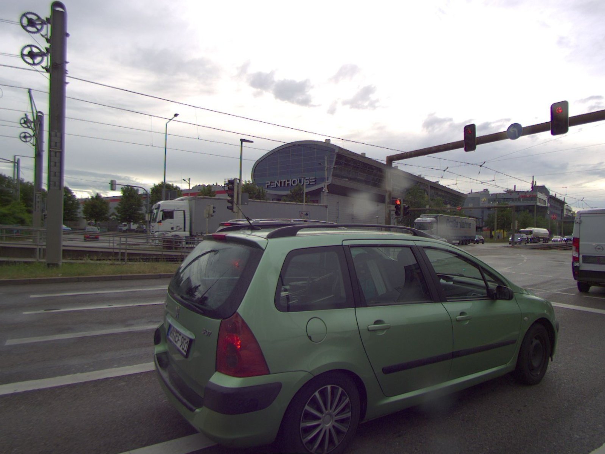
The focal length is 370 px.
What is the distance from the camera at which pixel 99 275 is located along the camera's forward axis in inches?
377

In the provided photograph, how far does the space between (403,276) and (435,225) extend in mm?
50970

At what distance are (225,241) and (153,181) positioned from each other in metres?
75.8

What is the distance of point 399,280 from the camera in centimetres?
292

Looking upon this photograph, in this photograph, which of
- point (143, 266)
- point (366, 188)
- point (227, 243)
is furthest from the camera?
point (366, 188)

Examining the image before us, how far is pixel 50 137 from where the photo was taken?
10.4 metres

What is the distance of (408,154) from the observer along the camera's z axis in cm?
1862

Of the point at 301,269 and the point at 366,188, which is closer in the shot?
the point at 301,269

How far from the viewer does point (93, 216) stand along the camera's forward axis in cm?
7498

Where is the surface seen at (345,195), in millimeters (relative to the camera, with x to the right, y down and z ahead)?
(9189, -6374, 79699)

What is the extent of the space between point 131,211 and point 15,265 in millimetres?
71725

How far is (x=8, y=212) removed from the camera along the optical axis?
124ft

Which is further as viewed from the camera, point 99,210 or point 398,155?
point 99,210

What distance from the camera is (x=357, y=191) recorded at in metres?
79.6

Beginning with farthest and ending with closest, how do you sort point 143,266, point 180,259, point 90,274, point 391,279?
point 143,266 → point 90,274 → point 391,279 → point 180,259

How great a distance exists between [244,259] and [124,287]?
7.10 meters

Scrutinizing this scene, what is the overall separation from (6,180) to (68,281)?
2037 inches

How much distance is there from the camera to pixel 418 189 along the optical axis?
6868cm

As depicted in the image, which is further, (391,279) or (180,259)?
(391,279)

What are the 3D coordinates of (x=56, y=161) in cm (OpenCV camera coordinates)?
(-701, -180, 1046)

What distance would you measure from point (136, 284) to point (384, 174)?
563 inches

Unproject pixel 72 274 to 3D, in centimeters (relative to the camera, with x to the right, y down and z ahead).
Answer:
(-580, 115, 924)

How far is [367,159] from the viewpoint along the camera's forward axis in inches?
2993
